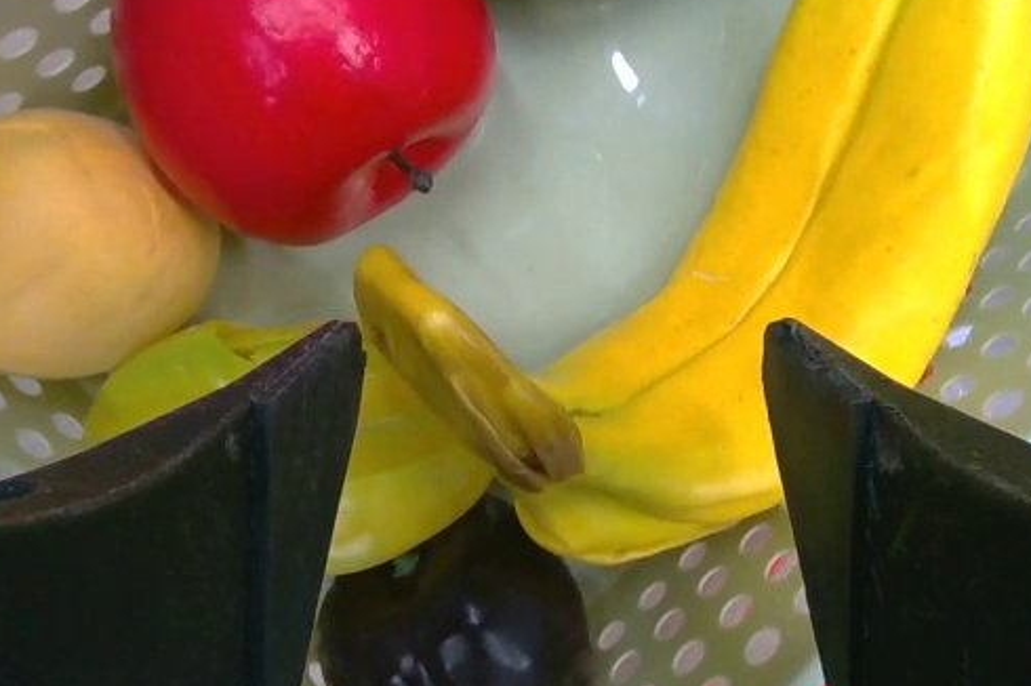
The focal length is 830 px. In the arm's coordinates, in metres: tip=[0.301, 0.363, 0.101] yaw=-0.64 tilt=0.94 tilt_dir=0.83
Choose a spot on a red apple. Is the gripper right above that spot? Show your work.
Red apple: pixel (304, 28)
Going straight down, the gripper lands at: (521, 316)
Gap right in the image ≈ -0.047 m
Gap up in the image ≈ 0.058 m
Image right, in the arm's axes = (cos(yaw), sin(yaw)) = (cos(-0.64), sin(-0.64)) = (0.802, -0.597)
Image up, in the arm's axes = (-sin(yaw), cos(yaw)) = (0.597, 0.802)
Move = gap right × image right + gap up × image up = -0.047 × (0.802, -0.597) + 0.058 × (0.597, 0.802) = (-0.003, 0.075) m
Goal = tip + move = (0.301, 0.363) + (-0.003, 0.075) = (0.298, 0.438) m
Length of the move = √((-0.003)² + 0.075²) = 0.075 m
Lined up (within 0.02 m)? 0.075 ≥ 0.02, so no
